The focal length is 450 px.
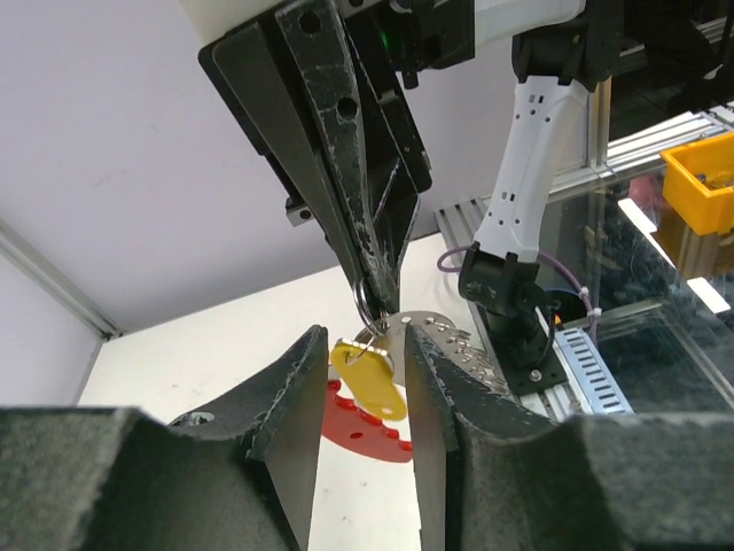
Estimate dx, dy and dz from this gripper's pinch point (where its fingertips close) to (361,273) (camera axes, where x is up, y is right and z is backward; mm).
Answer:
(20, -2, -22)

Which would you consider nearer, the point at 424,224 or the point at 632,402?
the point at 632,402

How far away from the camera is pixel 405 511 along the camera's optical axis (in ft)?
1.620

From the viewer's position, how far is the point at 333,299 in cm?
76.7

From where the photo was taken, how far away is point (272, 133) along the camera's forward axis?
7.03 inches

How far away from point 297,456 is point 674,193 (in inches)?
28.95

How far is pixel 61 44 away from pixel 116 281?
436 mm

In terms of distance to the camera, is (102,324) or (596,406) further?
(102,324)

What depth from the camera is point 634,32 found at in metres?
1.888

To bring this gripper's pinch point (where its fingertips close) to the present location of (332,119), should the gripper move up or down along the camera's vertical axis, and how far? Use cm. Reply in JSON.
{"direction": "up", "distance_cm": 8.0}

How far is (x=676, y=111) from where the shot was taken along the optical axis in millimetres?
1848

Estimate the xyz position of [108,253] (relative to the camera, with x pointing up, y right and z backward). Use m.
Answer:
(0.049, -0.475, -0.818)

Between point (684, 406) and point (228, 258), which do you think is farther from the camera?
point (228, 258)

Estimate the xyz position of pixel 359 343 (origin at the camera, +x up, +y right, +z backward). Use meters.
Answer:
(-0.024, -0.003, -0.168)

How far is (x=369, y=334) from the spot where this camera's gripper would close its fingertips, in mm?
21

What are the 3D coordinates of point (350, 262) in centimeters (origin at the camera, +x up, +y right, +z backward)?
(0.7, -0.7, -17.1)

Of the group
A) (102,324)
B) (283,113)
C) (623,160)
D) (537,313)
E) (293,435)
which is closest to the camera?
(293,435)

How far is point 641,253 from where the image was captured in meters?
0.630

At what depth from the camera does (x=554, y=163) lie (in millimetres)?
473

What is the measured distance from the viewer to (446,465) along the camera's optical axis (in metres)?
0.069

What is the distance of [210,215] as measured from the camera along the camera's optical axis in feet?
2.548

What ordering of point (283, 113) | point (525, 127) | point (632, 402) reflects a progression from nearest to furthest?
point (283, 113) < point (525, 127) < point (632, 402)

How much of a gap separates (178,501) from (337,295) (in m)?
0.729

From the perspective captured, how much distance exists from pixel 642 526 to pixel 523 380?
55.7 centimetres

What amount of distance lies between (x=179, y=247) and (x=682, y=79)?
197.1 cm

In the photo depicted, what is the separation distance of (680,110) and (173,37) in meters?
2.009

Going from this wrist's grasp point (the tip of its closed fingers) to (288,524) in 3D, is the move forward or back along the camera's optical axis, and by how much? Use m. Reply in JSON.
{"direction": "back", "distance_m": 0.070}
